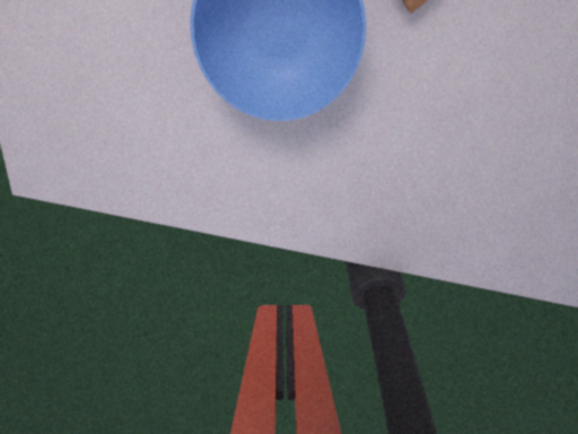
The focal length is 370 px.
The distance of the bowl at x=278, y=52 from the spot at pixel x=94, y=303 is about 74.7 inches.
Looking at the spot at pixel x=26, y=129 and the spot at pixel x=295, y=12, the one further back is the spot at pixel x=26, y=129.
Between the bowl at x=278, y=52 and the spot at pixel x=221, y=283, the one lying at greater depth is the spot at pixel x=221, y=283.
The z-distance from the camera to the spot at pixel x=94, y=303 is 73.6 inches.
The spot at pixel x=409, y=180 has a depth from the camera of 18.8 inches.
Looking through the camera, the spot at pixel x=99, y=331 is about 80.3 inches away.
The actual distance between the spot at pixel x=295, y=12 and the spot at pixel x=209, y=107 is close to 5.3 inches.
